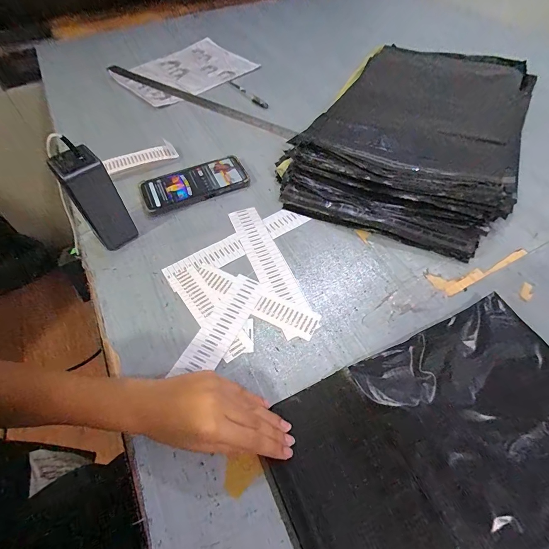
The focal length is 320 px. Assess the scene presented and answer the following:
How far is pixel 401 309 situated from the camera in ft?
1.309

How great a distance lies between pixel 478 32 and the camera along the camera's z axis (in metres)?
1.192

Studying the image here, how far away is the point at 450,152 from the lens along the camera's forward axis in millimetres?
493

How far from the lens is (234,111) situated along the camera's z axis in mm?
710

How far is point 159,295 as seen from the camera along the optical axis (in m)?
0.422

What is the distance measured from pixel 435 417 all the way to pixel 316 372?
0.120 metres

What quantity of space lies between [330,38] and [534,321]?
4.797ft

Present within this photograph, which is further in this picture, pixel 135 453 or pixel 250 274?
pixel 250 274

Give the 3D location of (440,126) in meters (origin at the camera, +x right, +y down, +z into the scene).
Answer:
(0.270, -0.241, 0.527)

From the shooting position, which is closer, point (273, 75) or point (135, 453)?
point (135, 453)

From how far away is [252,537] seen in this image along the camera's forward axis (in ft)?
0.902

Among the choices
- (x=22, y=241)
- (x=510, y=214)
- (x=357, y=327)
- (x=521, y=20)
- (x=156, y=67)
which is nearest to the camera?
(x=357, y=327)

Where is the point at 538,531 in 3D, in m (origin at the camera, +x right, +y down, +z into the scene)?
(0.209, 0.204, 0.257)

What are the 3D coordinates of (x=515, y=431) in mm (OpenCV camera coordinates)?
(221, 144, 297)

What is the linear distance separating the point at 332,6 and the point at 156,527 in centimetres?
166.6

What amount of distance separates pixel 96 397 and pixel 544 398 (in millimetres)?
425

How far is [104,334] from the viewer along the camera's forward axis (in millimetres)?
389

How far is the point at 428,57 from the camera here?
0.697 meters

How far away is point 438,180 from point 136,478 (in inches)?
19.85

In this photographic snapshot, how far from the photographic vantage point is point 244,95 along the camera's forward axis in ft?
2.331

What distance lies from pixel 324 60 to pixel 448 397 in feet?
5.156

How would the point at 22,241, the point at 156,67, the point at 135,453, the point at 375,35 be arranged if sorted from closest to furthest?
the point at 135,453, the point at 156,67, the point at 375,35, the point at 22,241

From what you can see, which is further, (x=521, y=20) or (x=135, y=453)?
(x=521, y=20)
